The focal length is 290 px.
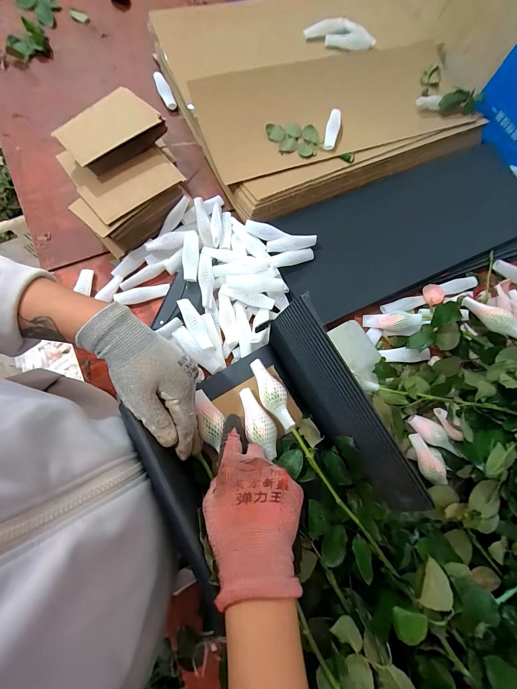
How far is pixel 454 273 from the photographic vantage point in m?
0.53

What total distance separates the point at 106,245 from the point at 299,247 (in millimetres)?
339

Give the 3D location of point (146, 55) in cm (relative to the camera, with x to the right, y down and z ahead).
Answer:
(-25.1, -64.9, 64.3)

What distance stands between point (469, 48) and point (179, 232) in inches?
30.17

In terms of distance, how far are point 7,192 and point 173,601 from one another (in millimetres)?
1908

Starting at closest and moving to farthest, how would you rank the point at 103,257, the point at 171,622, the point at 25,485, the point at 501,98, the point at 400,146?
the point at 25,485 → the point at 171,622 → the point at 103,257 → the point at 400,146 → the point at 501,98

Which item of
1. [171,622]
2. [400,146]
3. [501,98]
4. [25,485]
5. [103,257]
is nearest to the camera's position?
[25,485]

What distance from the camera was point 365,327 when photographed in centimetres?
50.0

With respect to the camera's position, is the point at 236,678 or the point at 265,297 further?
the point at 265,297

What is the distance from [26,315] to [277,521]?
277 mm

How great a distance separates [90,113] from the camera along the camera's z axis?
44.2cm

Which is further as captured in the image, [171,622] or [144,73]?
[144,73]

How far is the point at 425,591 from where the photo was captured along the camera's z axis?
25.4cm

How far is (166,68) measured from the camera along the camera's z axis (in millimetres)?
617

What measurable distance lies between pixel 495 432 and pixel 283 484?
334 mm

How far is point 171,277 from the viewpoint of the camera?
492mm

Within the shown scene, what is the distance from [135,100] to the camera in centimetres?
46.1

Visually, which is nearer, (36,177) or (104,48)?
(36,177)

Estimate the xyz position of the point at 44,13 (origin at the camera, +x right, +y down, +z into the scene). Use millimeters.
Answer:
(-489, -757, 656)

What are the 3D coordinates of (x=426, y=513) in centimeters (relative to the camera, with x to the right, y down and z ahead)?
(22.8, 22.9, 38.9)

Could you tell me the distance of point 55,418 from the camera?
8.70 inches

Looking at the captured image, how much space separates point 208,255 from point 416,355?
383 millimetres

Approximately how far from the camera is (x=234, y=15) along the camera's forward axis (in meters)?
0.64
